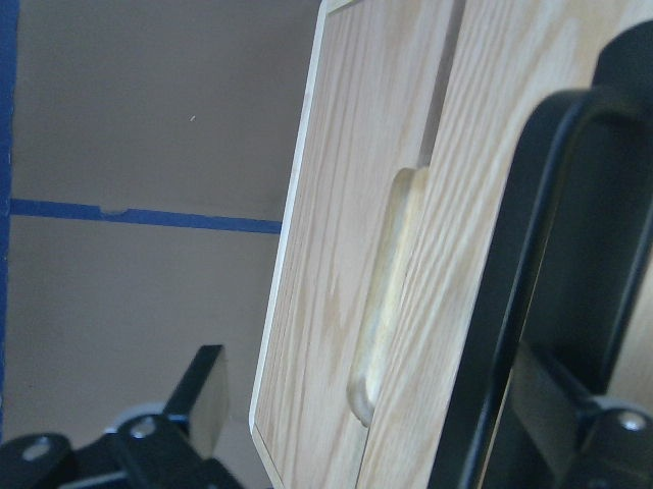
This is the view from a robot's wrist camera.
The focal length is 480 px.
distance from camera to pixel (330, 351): 271 mm
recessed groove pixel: (393, 286)
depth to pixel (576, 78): 146 mm
